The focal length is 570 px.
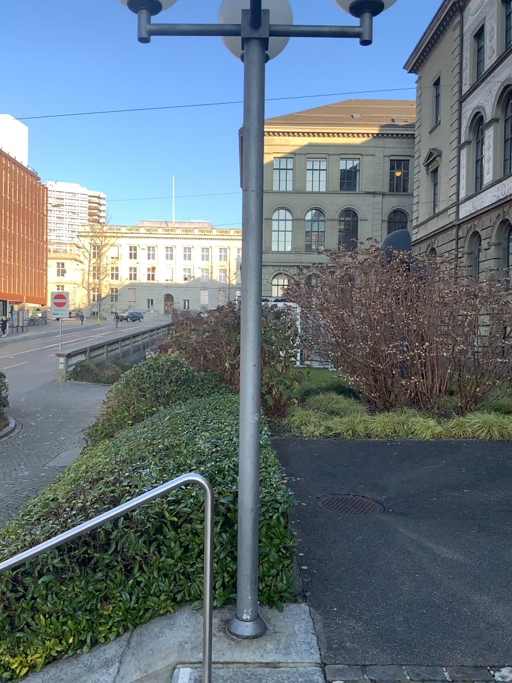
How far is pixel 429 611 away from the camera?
10.7ft

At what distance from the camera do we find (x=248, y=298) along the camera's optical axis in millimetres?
2994

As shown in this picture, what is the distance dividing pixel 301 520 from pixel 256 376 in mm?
2351

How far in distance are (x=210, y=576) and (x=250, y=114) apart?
261 cm

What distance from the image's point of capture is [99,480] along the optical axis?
4.22 meters

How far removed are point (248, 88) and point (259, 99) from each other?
10cm

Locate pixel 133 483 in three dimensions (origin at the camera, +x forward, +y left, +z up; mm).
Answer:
(4043, 867, -1061)

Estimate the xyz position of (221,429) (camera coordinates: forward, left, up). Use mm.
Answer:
(4992, 296, -841)

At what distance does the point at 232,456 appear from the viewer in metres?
4.36

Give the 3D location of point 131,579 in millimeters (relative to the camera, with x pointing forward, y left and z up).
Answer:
(3396, 744, -1466)

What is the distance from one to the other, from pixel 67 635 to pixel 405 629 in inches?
76.5

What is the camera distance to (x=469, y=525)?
468 cm

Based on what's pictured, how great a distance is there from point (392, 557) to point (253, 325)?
2.19m

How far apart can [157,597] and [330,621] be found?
1006 millimetres

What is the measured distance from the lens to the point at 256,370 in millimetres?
3012

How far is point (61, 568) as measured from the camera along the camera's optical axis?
3510mm

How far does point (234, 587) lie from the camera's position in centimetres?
310

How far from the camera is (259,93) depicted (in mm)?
2941
